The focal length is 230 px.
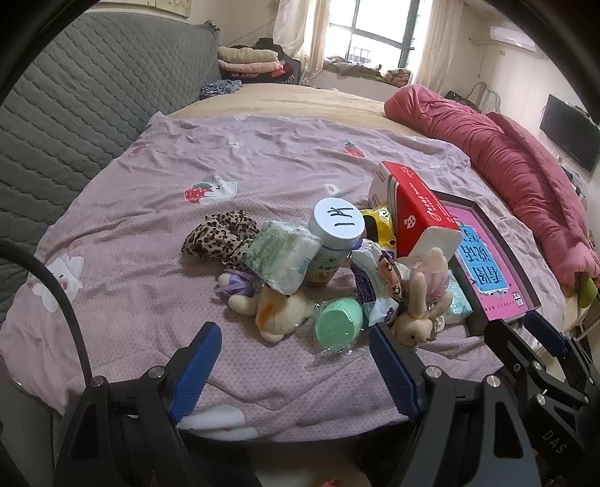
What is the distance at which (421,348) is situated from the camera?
222 millimetres

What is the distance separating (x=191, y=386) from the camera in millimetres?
74

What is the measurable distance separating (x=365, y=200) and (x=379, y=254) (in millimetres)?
222

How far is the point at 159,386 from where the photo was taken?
0.063m

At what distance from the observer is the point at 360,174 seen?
46.5 cm

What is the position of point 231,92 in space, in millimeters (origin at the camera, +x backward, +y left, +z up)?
(-1067, 396, 1020)

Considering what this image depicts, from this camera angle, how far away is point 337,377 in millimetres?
198

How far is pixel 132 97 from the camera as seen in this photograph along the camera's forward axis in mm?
464

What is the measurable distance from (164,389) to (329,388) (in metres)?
0.167

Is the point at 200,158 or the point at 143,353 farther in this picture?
the point at 200,158

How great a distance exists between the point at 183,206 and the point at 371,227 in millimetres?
280

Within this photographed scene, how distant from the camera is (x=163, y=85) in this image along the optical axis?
62.1cm

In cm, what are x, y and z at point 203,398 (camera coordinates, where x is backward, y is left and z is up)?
(-17.3, 8.6, -12.6)

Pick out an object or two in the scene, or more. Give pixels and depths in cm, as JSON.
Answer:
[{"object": "lilac strawberry-print sheet", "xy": [158, 240], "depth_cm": 26.5}, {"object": "white tissue pack", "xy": [283, 259], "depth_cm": 18.6}, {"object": "hard blue-lidded bottle", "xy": [336, 234], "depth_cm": 18.8}]

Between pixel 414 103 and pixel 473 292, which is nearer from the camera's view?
pixel 473 292

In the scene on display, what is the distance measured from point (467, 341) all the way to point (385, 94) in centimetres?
320.5

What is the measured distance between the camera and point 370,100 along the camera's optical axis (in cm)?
137.3

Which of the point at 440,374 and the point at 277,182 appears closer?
the point at 440,374
